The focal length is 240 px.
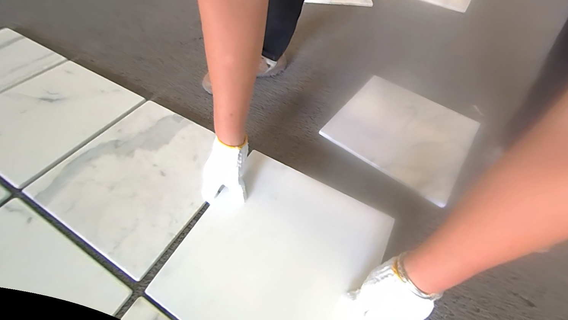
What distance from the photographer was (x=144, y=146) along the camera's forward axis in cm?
52.2

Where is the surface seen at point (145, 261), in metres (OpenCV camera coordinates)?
(-0.222, 0.162, 0.382)

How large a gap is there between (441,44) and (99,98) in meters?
1.458

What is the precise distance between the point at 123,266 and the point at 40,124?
0.411 m

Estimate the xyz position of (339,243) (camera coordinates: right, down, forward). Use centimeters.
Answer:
(9.4, 14.2, 40.6)

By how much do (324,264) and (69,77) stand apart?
2.496 feet

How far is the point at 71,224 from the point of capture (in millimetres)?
404

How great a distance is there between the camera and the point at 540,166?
18.3cm

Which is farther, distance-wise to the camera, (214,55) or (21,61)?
(21,61)

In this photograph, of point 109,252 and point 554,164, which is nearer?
point 554,164

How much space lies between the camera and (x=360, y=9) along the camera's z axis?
132.8 centimetres

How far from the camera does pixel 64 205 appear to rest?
41.7cm

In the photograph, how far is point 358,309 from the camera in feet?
1.139

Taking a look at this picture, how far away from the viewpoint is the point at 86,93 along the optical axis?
59.6cm

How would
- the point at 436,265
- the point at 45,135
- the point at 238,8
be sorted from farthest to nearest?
the point at 45,135
the point at 238,8
the point at 436,265

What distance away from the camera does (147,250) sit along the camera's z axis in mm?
391

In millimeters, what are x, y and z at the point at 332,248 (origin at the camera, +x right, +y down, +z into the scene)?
(82, 150, 402)

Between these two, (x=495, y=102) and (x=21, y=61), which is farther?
(x=495, y=102)

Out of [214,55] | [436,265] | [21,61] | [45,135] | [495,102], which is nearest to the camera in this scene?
[436,265]

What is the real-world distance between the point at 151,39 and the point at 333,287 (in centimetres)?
109.2

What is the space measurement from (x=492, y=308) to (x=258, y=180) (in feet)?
1.422

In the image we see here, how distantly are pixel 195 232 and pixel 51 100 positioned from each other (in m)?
0.500

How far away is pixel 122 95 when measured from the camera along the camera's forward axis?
2.095ft
